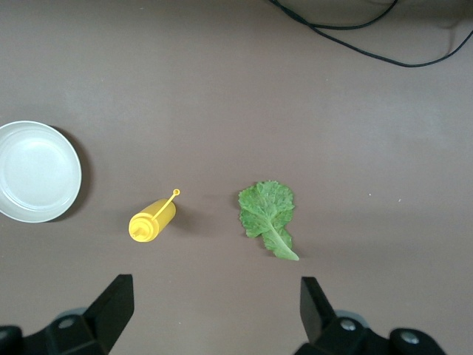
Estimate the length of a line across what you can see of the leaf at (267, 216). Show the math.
Actual size ≈ 13.9 cm
Edge pixels: (264, 181), (270, 249)
Size in pixels = sqrt((270 - 264)^2 + (249 - 181)^2) = 68 px
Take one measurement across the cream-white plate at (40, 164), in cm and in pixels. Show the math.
Actual size ≈ 19.6 cm
Edge pixels: (40, 123), (40, 222)
Size in pixels = 222 - 123 = 99 px
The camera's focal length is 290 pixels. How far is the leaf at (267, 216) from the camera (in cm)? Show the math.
Distance = focal length * actual size / size in pixels = 290 * 13.9 / 68 = 59.3 cm
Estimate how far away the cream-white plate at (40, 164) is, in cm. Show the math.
Distance = focal length * actual size / size in pixels = 290 * 19.6 / 99 = 57.4 cm
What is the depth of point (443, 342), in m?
0.631
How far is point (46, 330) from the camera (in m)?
0.103
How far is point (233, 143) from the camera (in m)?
0.575
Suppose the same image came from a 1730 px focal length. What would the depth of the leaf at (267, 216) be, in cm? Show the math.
Distance = focal length * actual size / size in pixels = 1730 * 13.9 / 68 = 353.6 cm
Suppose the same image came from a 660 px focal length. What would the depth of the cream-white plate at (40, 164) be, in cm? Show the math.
Distance = focal length * actual size / size in pixels = 660 * 19.6 / 99 = 130.7 cm
